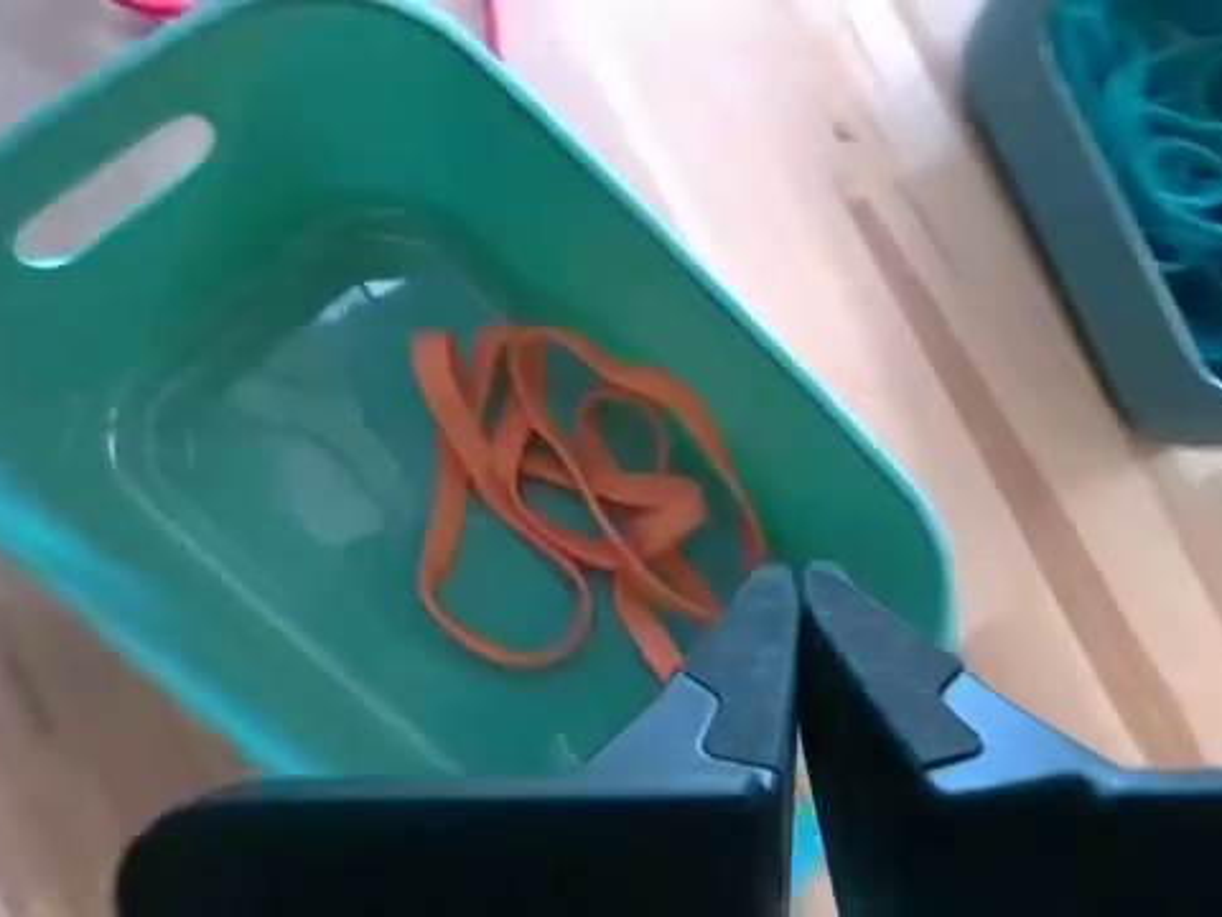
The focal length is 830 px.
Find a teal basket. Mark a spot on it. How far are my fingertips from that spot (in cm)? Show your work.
Where the fingertips would meet: pixel (806, 599), depth ≈ 10.9 cm
Teal basket: pixel (383, 536), depth ≈ 16.9 cm
Ahead = object depth − fingertip depth = 16.9 − 10.9 = 6.0 cm
Right of the fingertips ≈ -8.1 cm
Down from the fingertips ≈ -0.3 cm
Distance = √(ahead² + right² + down²) = √(6.0² + (-8.1)² + (-0.3)²) = 10.1 cm
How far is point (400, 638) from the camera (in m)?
0.17
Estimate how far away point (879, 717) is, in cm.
6.7
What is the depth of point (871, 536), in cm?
16.3
